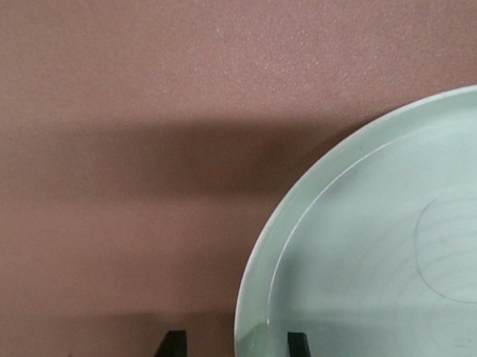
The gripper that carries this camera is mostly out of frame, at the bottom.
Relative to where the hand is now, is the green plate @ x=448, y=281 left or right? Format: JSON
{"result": "right"}

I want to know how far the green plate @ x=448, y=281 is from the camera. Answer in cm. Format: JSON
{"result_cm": 15.4}

